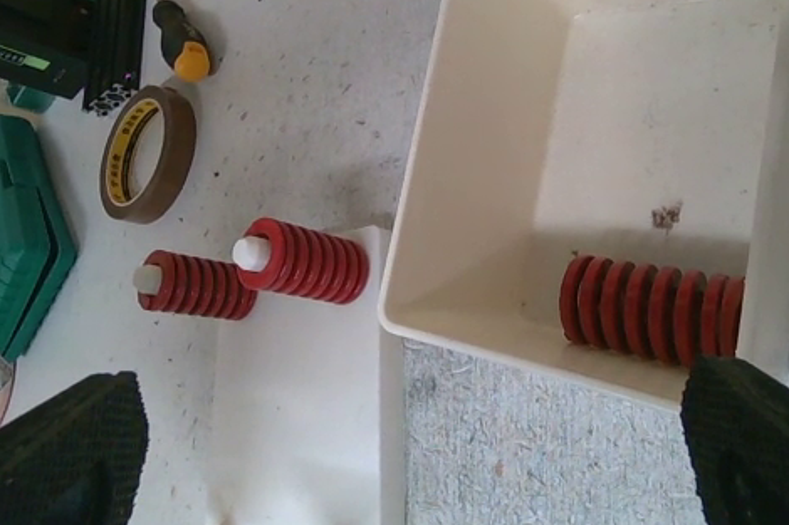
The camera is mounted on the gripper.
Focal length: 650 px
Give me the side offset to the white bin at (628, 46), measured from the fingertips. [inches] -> 3.3 in to the right
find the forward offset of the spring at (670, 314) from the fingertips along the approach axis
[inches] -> 3.2 in
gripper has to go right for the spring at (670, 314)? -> Yes
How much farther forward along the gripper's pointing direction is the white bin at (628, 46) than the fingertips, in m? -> 0.174 m
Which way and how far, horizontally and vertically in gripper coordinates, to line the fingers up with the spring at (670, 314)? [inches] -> 3.1 in to the right, 2.0 in down
